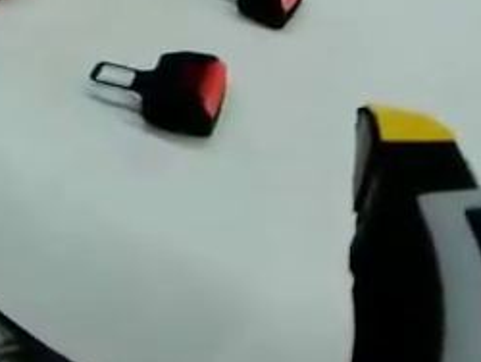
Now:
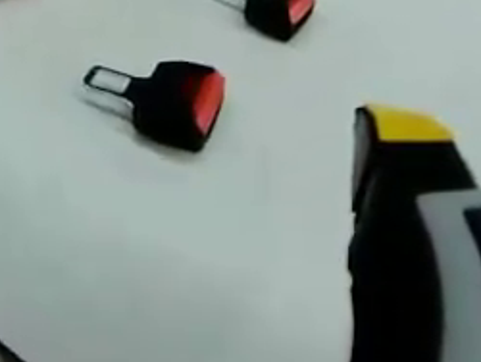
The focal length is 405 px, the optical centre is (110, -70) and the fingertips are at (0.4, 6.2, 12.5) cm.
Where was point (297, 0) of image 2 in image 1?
out of view
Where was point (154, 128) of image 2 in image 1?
[163, 117]
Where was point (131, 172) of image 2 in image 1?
[138, 165]
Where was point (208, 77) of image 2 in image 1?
[211, 66]
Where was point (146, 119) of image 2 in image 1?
[154, 109]
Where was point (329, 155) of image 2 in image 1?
[328, 135]
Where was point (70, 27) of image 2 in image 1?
[68, 27]
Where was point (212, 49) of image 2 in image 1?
[209, 39]
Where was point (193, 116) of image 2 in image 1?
[201, 102]
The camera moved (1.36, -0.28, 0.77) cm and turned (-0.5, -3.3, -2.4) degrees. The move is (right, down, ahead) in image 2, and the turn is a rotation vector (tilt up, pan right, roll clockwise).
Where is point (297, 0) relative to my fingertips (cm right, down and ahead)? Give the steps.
In image 1: out of view, so can't triangulate
Depth ≈ 28.3 cm
Right of the camera ≈ 14.2 cm
Down from the camera ≈ 5.4 cm
From the fingertips = (right, down, depth) − fingertips = (14.2, 5.4, 28.3) − (0.4, 6.2, 12.5) = (13.8, -0.8, 15.8) cm
Would closing now pinch that exact spot? no
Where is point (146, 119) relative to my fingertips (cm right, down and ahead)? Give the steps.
In image 1: (154, 109)
Lens distortion: noticeable, but triangulation still works here
Corrected for the turn = (154, 109) rotated by (0.5, 3.3, 2.4) degrees = (170, 108)
Disparity in x = 170 − 146 = 24 px
Pixels from centre = 170 − 110 = 60 px
Depth = (focal length × move right − pixels from centre × move ahead) ÷ disparity = (405 × 1.36 − 60 × 0.77) ÷ 24 = (550.8 − 46.2) ÷ 24 = 504.6 ÷ 24 = 21.0 cm
Right of the camera ≈ 2.0 cm
Down from the camera ≈ 10.6 cm
From the fingertips = (right, down, depth) − fingertips = (2.0, 10.6, 21.0) − (0.4, 6.2, 12.5) = (1.6, 4.4, 8.5) cm
Would closing now pinch that exact spot? no
